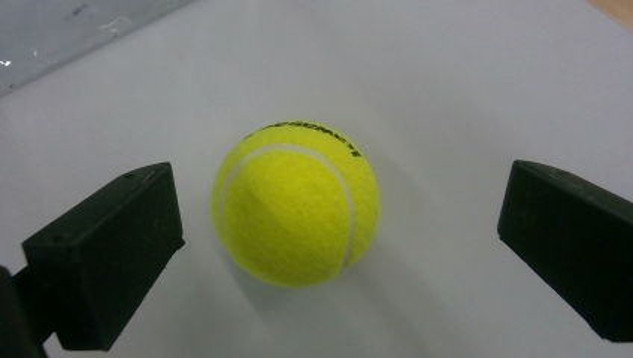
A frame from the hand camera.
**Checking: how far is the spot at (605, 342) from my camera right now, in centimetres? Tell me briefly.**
The distance from the camera to the spot at (605, 342) is 14.9 cm.

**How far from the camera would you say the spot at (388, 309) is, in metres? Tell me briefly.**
Looking through the camera, the spot at (388, 309) is about 0.152 m away.

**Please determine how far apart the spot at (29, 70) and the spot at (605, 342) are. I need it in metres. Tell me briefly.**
Measured in 3D, the distance from the spot at (29, 70) to the spot at (605, 342) is 0.338 m.

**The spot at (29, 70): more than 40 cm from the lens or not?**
No

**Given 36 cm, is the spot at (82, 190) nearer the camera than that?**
Yes

